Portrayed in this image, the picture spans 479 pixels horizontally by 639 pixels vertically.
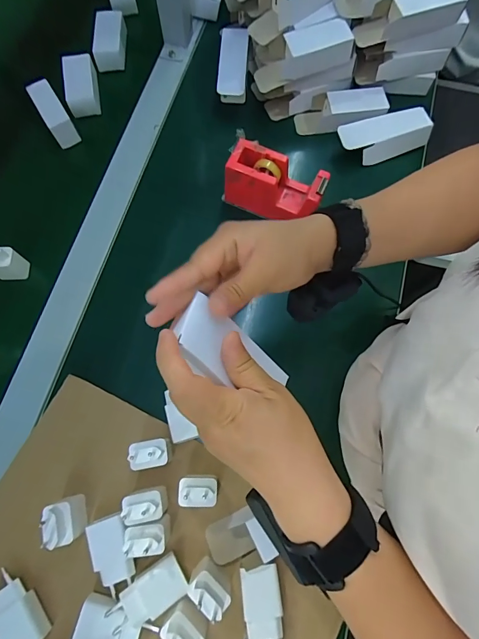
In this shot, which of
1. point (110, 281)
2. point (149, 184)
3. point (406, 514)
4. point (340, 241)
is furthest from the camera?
point (110, 281)

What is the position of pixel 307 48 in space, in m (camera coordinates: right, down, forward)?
(0.092, -0.366, 0.489)

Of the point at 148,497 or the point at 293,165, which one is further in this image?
the point at 293,165

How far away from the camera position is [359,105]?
53.8 centimetres

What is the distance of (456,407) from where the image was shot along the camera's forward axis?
0.196 m

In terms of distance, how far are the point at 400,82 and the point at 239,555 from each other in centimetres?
69.3

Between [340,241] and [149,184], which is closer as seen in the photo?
[340,241]

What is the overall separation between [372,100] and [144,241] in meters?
0.499

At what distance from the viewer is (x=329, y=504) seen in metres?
0.220

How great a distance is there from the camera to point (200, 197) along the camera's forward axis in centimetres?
73.1

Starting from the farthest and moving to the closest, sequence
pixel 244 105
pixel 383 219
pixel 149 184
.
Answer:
pixel 149 184 → pixel 244 105 → pixel 383 219

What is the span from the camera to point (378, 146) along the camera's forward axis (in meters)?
0.529

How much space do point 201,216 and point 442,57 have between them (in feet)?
1.568

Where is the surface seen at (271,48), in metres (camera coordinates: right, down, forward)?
(0.046, -0.386, 0.516)

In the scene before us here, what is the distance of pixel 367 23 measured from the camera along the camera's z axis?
0.506 metres

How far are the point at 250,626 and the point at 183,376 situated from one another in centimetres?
31.2

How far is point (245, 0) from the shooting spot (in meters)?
0.530

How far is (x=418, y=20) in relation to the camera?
1.570 feet

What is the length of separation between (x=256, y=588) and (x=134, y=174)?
28.03 inches

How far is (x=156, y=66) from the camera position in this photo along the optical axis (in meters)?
0.616

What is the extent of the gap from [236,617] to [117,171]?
742 millimetres

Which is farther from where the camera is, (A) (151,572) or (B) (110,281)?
(B) (110,281)

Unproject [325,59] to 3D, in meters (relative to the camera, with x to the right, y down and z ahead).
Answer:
(0.119, -0.362, 0.504)
